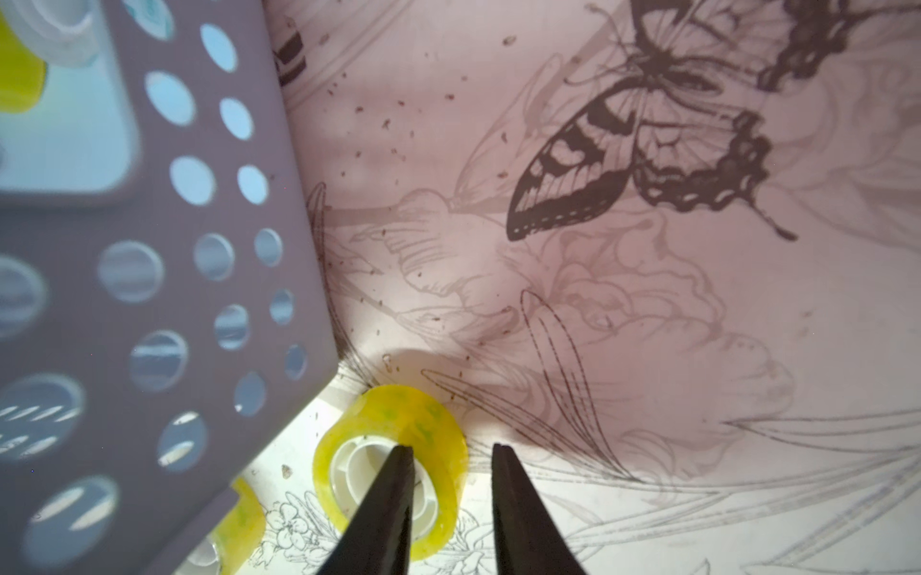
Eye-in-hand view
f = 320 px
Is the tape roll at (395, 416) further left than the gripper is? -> Yes
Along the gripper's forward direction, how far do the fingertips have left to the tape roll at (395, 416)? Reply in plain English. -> The remaining forward travel before the fingers are even with the tape roll at (395, 416) is 6 millimetres.
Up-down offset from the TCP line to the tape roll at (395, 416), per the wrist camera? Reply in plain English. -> Measured in the wrist cam image, the tape roll at (395, 416)'s vertical distance from the end effector's aim line is 12 millimetres up.
